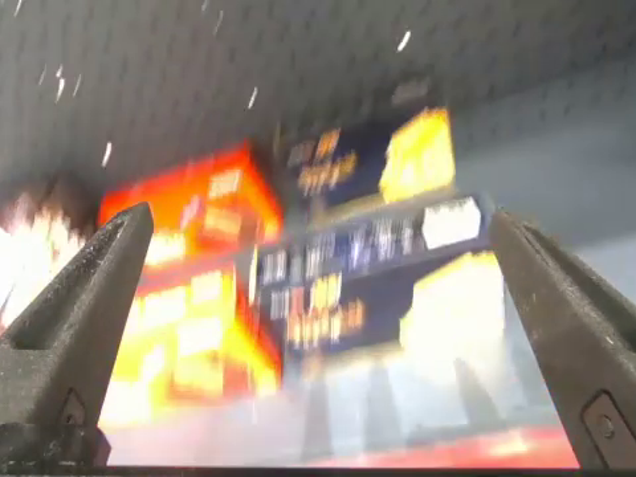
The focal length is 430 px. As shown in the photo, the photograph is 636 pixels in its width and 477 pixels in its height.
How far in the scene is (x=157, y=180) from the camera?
44.5 centimetres

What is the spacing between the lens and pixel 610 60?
43.0 centimetres

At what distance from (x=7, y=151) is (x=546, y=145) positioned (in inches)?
21.34

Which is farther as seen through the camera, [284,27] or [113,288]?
[284,27]

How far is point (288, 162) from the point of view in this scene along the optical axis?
1.358ft

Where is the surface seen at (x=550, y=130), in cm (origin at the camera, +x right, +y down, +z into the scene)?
(24.2, -11.2, 46.9)

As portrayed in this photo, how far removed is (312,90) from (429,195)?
15.8 centimetres

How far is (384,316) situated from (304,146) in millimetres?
186

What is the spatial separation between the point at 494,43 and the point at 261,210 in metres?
0.268

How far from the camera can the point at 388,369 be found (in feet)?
1.051

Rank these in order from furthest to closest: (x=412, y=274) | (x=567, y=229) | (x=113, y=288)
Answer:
(x=567, y=229)
(x=412, y=274)
(x=113, y=288)

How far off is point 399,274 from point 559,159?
26.4 cm

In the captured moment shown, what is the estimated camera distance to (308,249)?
0.922 ft

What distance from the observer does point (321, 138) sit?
1.319 feet

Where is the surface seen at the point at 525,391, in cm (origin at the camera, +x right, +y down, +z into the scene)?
(13.3, 9.9, 28.5)

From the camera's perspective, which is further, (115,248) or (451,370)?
(451,370)

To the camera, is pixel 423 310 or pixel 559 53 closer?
pixel 423 310

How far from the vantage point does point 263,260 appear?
28.7cm

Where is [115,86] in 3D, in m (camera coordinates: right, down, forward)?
(-0.184, -0.138, 0.381)

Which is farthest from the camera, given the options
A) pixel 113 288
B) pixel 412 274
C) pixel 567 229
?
pixel 567 229

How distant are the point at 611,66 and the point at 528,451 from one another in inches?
14.66

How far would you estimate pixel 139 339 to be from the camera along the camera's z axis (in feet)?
0.932

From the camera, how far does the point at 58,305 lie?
0.250ft
